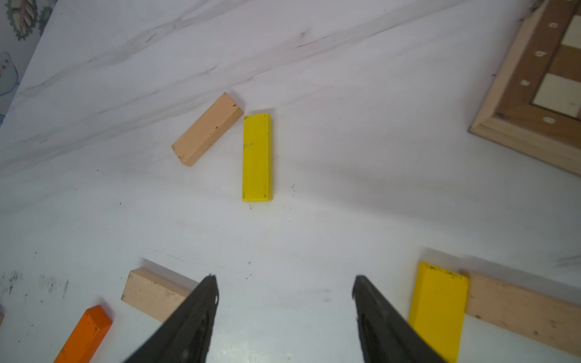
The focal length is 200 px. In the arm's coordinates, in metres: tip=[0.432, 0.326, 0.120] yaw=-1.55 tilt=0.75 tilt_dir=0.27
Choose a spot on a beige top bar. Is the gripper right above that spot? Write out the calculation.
Beige top bar: at (521, 311)
Spot straight below the gripper: (309, 260)
Gap right in the picture: about 0.150 m
Gap up in the picture: about -0.024 m
Picture right, in the arm's axes = (cos(yaw), sin(yaw)) = (cos(-1.55), sin(-1.55)) = (0.021, -1.000)
Picture up, in the arm's axes = (-sin(yaw), cos(yaw)) = (1.000, 0.021)
Move = gap right * picture right + gap up * picture up = 0.150 * (0.021, -1.000) + (-0.024) * (1.000, 0.021) = (-0.021, -0.151) m
Goal = tip + move = (0.432, 0.326) + (-0.021, -0.151) = (0.411, 0.175) m
Length of the move = sqrt((-0.021)^2 + (-0.151)^2) = 0.152 m
Lined up (within 0.02 m)? 0.152 >= 0.02, so no
